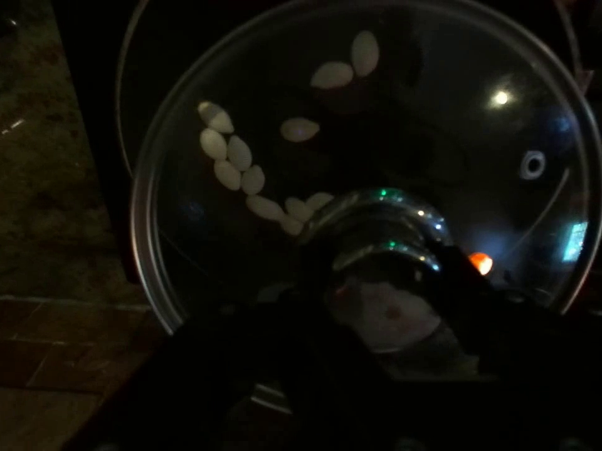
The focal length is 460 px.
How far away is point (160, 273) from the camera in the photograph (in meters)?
0.202

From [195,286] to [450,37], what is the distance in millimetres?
151

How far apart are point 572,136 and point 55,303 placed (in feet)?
1.411

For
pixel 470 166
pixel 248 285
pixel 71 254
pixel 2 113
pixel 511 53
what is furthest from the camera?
pixel 71 254

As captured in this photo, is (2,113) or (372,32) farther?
(2,113)

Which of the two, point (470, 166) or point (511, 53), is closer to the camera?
point (511, 53)

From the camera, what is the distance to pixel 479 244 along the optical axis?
0.211 metres

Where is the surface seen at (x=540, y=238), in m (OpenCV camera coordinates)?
(0.105, 0.006, 0.205)

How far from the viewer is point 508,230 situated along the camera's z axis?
8.14 inches

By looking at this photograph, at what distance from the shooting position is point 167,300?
0.671 feet

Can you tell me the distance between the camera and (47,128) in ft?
1.061

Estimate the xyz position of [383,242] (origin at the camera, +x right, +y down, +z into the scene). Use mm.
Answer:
(27, 6, 153)

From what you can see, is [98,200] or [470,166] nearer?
[470,166]

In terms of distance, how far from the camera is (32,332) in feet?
1.317

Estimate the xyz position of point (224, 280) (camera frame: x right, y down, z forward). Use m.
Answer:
(-0.038, 0.028, 0.227)

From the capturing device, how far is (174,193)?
20.0 centimetres

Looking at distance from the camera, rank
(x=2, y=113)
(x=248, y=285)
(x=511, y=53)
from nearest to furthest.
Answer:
1. (x=511, y=53)
2. (x=248, y=285)
3. (x=2, y=113)

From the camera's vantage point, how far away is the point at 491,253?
21.1 cm

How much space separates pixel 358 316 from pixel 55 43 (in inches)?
10.25

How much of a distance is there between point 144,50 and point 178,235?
0.081 metres

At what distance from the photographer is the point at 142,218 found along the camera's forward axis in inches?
7.56

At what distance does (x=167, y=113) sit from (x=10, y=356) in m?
0.326
